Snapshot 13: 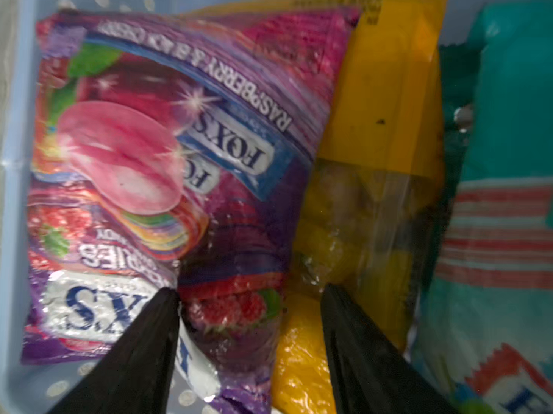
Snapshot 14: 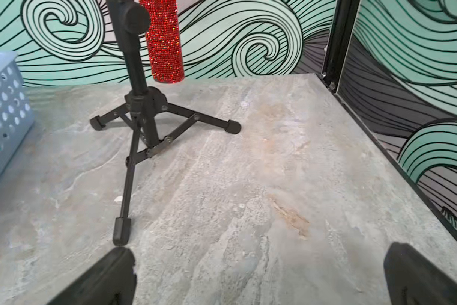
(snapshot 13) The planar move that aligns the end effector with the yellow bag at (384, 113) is 1.9 in to the right and 2.7 in up.
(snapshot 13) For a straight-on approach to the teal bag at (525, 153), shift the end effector 2.9 in to the right and 2.5 in up.
